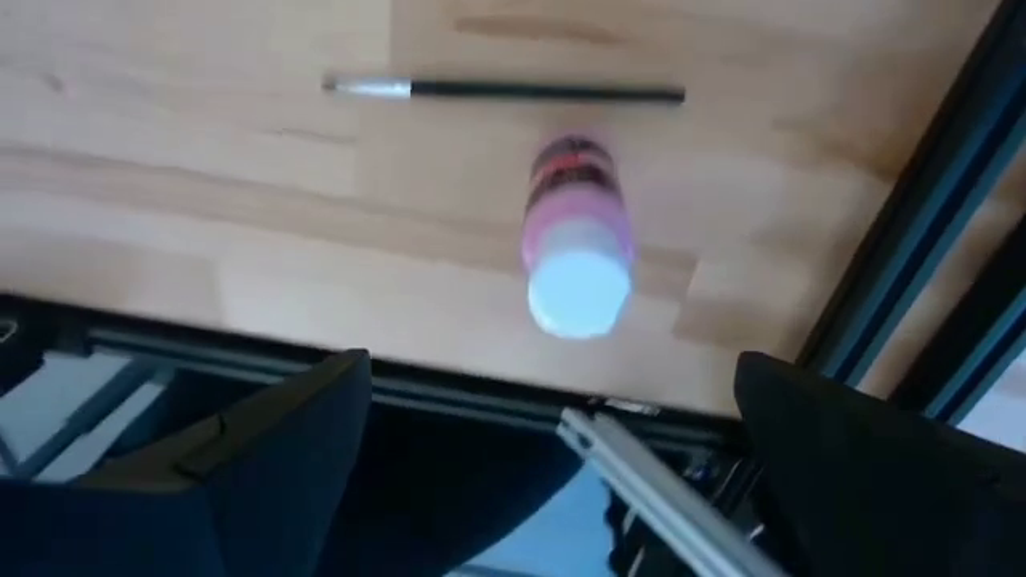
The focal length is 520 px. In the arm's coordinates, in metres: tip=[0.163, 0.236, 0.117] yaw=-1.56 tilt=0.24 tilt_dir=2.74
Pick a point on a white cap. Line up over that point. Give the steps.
White cap: at (579, 286)
Spot straight below the gripper: (563, 295)
Offset right in the picture ~ 0.004 m
Offset up in the picture ~ 0.003 m
Picture right, in the arm's axes = (cos(yaw), sin(yaw)) = (cos(-1.56), sin(-1.56)) = (0.011, -1.000)
Picture up, in the arm's axes = (-sin(yaw), cos(yaw)) = (1.000, 0.011)
Move = offset right * picture right + offset up * picture up = 0.004 * (0.011, -1.000) + 0.003 * (1.000, 0.011) = (0.003, -0.004) m
Goal = tip + move = (0.163, 0.236) + (0.003, -0.004) = (0.166, 0.232) m
Distance to move = sqrt(0.003**2 + (-0.004)**2) = 0.005 m
Already lined up (within 0.02 m)? 0.005 < 0.02, so yes
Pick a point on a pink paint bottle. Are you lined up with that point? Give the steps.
Pink paint bottle: at (579, 246)
Spot straight below the gripper: (563, 295)
Offset right in the picture ~ 0.003 m
Offset up in the picture ~ 0.011 m
Picture right, in the arm's axes = (cos(yaw), sin(yaw)) = (cos(-1.56), sin(-1.56)) = (0.011, -1.000)
Picture up, in the arm's axes = (-sin(yaw), cos(yaw)) = (1.000, 0.011)
Move = offset right * picture right + offset up * picture up = 0.003 * (0.011, -1.000) + 0.011 * (1.000, 0.011) = (0.011, -0.003) m
Goal = tip + move = (0.163, 0.236) + (0.011, -0.003) = (0.174, 0.233) m
Distance to move = sqrt(0.011**2 + (-0.003)**2) = 0.011 m
Lined up (within 0.02 m)? 0.011 < 0.02, so yes
